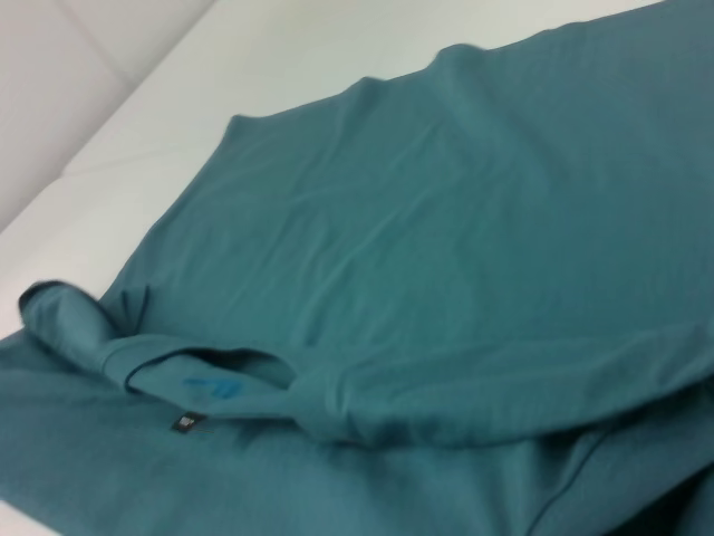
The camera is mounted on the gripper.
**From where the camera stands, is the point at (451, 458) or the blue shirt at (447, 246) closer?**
The point at (451, 458)

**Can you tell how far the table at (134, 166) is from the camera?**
82.4cm

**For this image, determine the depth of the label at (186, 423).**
39.8cm

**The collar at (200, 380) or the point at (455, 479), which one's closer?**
The point at (455, 479)

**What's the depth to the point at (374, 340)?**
38.0cm

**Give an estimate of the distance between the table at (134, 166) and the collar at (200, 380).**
51.0cm

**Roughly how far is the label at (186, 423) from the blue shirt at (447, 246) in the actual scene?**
18.7cm

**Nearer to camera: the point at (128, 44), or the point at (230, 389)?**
The point at (230, 389)

